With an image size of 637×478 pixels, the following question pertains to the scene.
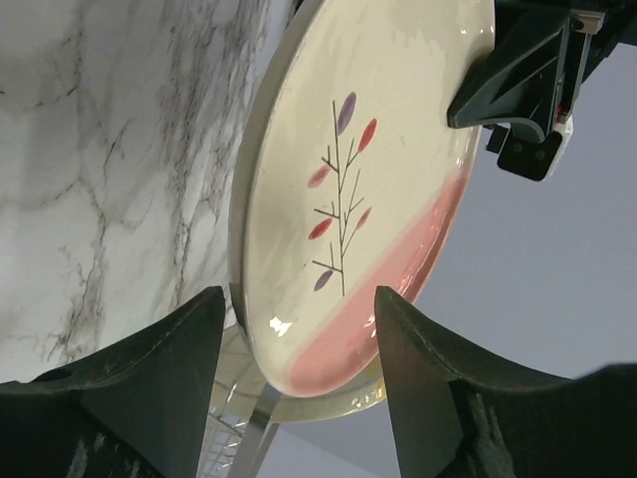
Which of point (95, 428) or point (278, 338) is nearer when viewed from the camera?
point (95, 428)

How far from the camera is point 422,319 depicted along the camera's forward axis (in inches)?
4.27

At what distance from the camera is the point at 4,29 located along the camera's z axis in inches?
4.96

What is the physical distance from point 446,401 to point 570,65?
0.275 meters

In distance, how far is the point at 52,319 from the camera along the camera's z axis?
202 millimetres

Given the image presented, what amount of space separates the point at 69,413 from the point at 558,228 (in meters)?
0.725

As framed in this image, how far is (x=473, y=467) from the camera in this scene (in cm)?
6.3

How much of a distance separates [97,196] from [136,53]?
7.0 cm

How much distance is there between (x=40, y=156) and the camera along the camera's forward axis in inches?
6.20

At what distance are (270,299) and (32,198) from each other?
106mm

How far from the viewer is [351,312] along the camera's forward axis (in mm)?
209

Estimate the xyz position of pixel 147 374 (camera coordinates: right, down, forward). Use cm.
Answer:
(-3.4, 2.7, 8.1)

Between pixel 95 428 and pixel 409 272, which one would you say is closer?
pixel 95 428

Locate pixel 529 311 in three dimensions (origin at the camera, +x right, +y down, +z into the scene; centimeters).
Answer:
(34.8, 12.0, 67.9)

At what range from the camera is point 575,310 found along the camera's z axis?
26.11 inches

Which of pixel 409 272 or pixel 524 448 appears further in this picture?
pixel 409 272

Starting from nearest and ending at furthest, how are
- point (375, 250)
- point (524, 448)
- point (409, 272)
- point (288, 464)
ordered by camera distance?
1. point (524, 448)
2. point (375, 250)
3. point (409, 272)
4. point (288, 464)

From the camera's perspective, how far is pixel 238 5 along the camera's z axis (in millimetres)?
256

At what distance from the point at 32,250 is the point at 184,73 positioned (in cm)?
12.1

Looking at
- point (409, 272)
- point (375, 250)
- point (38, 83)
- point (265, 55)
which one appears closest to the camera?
point (38, 83)

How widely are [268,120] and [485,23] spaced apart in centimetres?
16.3

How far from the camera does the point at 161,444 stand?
89 mm

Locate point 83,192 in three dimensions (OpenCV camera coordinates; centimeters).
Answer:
(-10.8, -2.1, 18.9)
